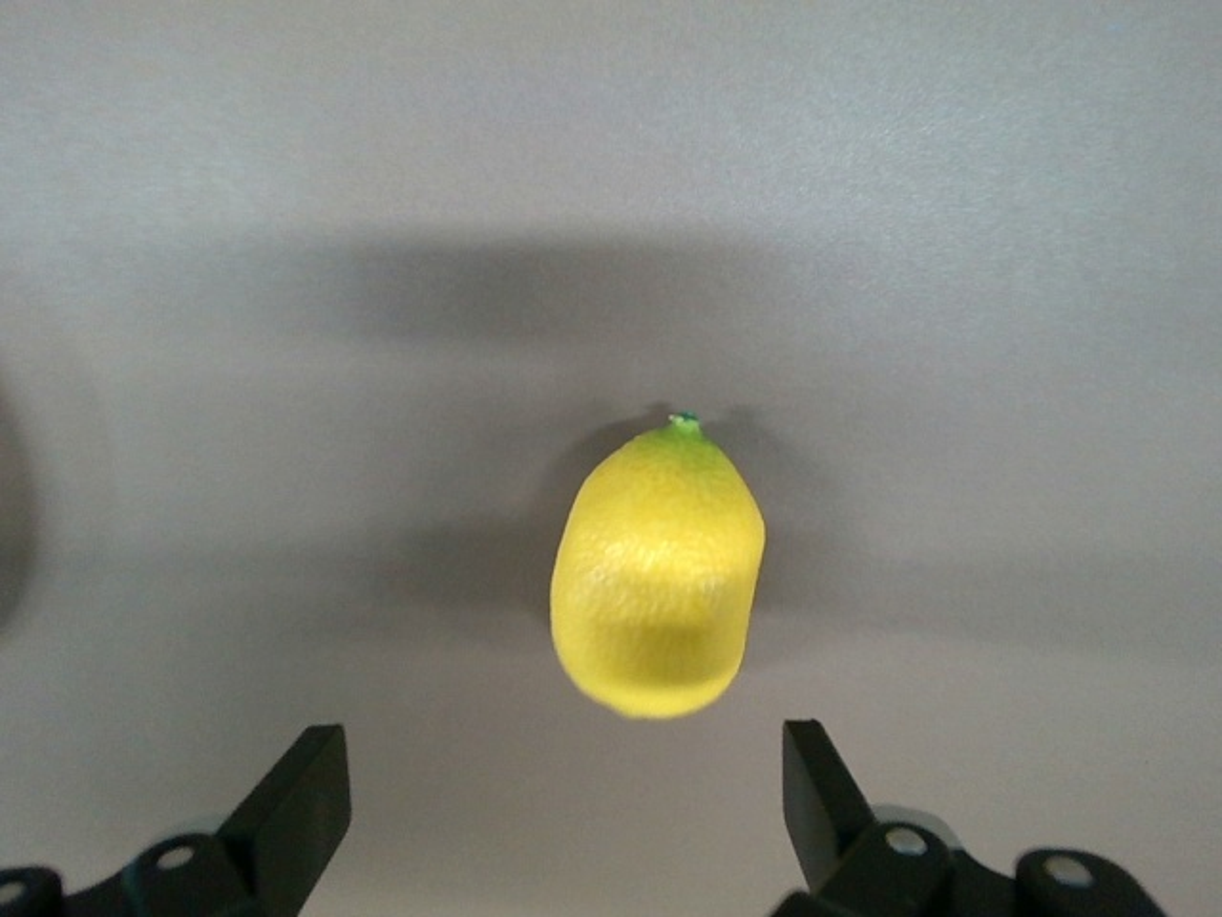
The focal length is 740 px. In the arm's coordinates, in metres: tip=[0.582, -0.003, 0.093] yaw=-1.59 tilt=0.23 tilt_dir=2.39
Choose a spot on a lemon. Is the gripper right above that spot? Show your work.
Lemon: at (659, 554)
Where the gripper would land: (597, 636)
Error right in the image ≈ 0.017 m
Error up in the image ≈ 0.024 m
Image right, in the arm's axes = (cos(yaw), sin(yaw)) = (cos(-1.59), sin(-1.59)) = (-0.019, -1.000)
Image up, in the arm's axes = (-sin(yaw), cos(yaw)) = (1.000, -0.019)
Move = error right × image right + error up × image up = 0.017 × (-0.019, -1.000) + 0.024 × (1.000, -0.019) = (0.024, -0.017) m
New position = tip + move = (0.582, -0.003) + (0.024, -0.017) = (0.606, -0.020) m
Length of the move = √(0.024² + (-0.017)²) = 0.029 m
Lined up (within 0.02 m)? 0.029 ≥ 0.02, so no
